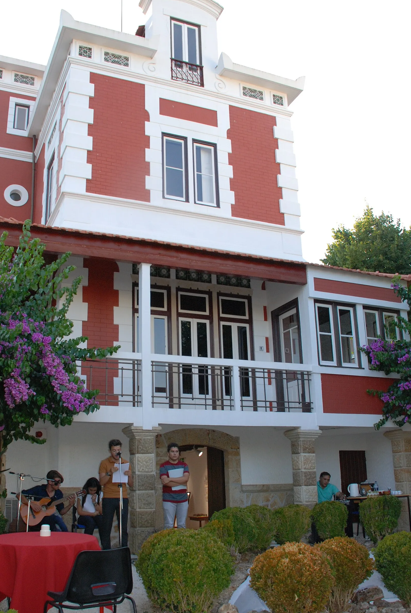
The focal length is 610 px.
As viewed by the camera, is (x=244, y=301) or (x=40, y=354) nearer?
(x=40, y=354)

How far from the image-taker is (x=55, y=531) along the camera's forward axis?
9.33m

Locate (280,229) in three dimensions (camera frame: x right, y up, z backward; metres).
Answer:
(1.82, 1.86, -15.03)

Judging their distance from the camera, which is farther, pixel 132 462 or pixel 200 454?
pixel 200 454

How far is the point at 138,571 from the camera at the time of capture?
7.01 m

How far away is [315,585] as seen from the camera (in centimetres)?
602

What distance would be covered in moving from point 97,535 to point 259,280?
6822mm

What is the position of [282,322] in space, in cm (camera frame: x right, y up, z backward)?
(183, -39, -1462)

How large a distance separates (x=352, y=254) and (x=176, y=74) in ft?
31.7

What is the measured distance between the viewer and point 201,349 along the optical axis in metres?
13.9

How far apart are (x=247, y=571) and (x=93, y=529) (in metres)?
2.85

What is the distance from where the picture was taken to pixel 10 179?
56.1 feet

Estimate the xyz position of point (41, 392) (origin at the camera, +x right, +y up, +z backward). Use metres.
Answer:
(-2.56, -1.34, -9.47)

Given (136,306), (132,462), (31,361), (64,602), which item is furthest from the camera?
(136,306)

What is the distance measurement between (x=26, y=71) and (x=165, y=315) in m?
9.78

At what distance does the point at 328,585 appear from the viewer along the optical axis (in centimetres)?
613

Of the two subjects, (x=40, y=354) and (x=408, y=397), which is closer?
(x=40, y=354)

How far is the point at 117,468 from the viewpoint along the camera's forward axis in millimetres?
9700

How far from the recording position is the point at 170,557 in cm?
639

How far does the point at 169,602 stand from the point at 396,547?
285 centimetres

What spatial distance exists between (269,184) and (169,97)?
124 inches

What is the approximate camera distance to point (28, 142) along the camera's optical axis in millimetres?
17702

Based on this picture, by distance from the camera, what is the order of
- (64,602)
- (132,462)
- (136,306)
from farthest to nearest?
(136,306) > (132,462) > (64,602)
